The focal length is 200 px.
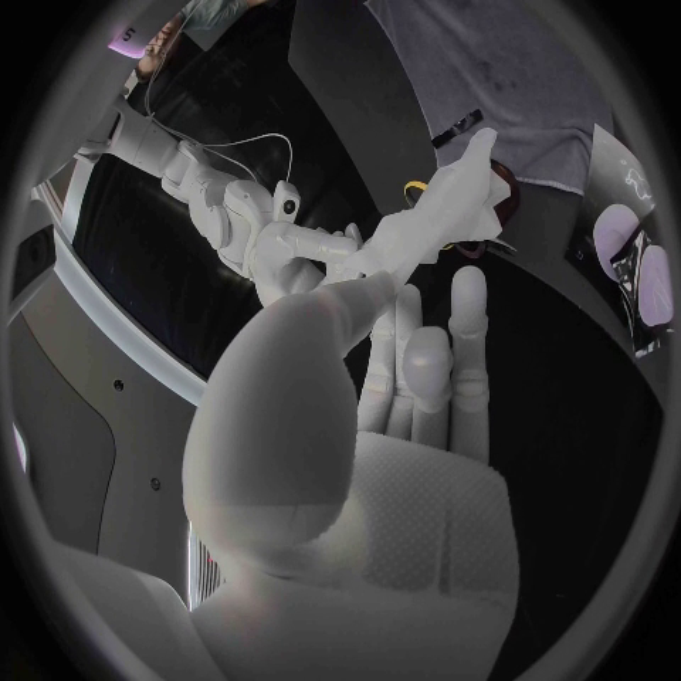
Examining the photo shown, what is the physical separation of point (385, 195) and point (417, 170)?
22.3 cm

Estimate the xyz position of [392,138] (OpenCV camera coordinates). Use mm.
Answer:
(118, -388, 353)

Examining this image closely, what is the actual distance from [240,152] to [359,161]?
68.0 cm

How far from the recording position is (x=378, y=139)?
0.40m

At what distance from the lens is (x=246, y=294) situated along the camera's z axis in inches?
40.38

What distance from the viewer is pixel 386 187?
535 millimetres

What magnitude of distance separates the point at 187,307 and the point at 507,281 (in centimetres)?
142.1

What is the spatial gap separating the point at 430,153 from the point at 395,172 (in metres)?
0.17

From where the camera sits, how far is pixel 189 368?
111.4cm

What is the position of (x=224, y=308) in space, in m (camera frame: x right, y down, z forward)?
(-0.707, -0.158, 1.022)

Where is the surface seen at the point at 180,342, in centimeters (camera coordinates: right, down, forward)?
(-109.3, 0.6, 102.8)

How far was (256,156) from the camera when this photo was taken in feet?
2.51

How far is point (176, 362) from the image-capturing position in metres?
1.03

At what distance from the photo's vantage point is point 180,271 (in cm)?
82.9

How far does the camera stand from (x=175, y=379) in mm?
978

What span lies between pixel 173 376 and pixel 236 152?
115.4 cm

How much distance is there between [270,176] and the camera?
2.770 feet
